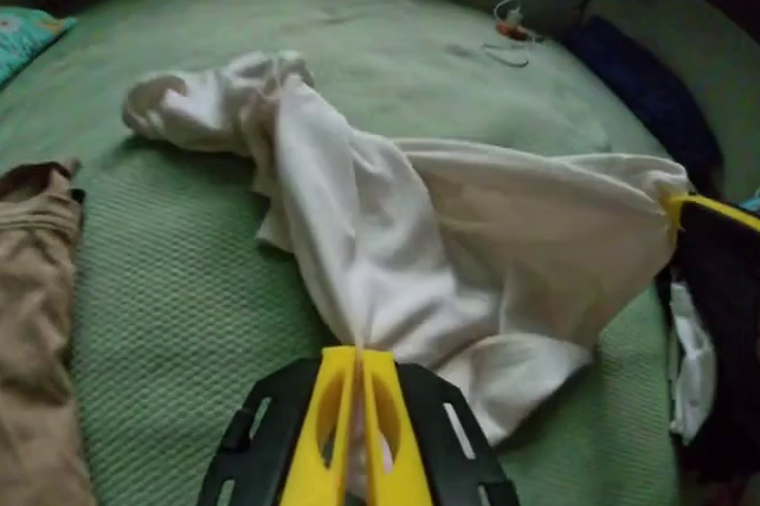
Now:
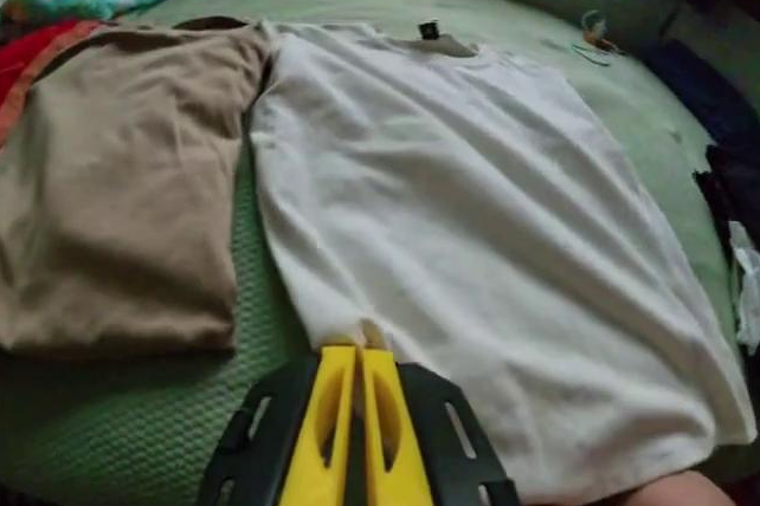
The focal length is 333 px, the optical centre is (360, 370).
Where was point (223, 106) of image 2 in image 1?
[37, 369]
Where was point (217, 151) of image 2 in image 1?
[54, 442]
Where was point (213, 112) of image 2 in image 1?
[31, 381]
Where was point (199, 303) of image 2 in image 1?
out of view
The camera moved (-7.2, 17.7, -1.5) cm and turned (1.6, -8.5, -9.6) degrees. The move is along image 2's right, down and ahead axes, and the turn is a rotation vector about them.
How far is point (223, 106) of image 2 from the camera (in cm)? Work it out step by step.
In image 1: (37, 369)
Lens distortion: too large to triangulate
Depth ≈ 19.9 cm
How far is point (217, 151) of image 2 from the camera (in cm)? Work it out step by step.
In image 1: (54, 442)
Lens distortion: too large to triangulate
Depth ≈ 19.5 cm
